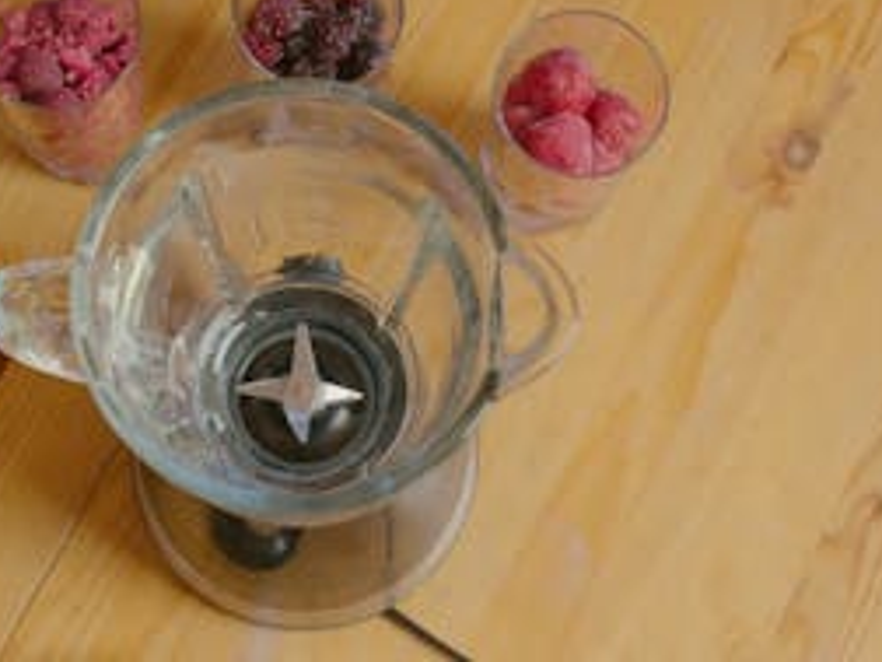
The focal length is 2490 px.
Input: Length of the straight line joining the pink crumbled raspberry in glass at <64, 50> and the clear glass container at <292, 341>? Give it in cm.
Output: approximately 15.1cm
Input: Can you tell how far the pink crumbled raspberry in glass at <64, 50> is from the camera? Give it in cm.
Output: approximately 99.2cm
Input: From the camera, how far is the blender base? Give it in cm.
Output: approximately 97.3cm
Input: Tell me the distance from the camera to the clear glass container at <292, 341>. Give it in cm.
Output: approximately 95.0cm
